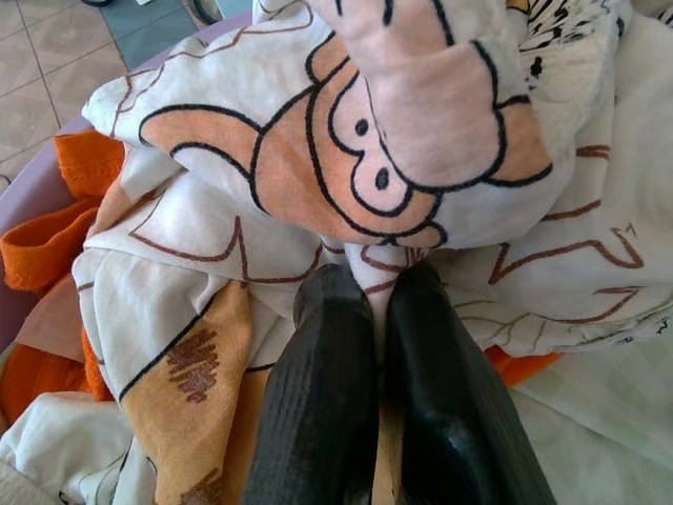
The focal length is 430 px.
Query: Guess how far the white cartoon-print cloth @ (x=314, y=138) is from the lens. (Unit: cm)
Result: 7.5 centimetres
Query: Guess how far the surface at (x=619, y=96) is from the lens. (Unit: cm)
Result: 8.1 centimetres
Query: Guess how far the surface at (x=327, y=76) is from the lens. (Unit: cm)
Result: 7.6 centimetres
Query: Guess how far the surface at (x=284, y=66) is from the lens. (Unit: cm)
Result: 8.0 centimetres
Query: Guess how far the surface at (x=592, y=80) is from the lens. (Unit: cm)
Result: 7.6 centimetres
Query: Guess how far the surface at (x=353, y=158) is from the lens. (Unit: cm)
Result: 7.1 centimetres
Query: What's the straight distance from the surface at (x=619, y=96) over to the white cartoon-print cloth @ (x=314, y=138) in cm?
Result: 5.9 centimetres
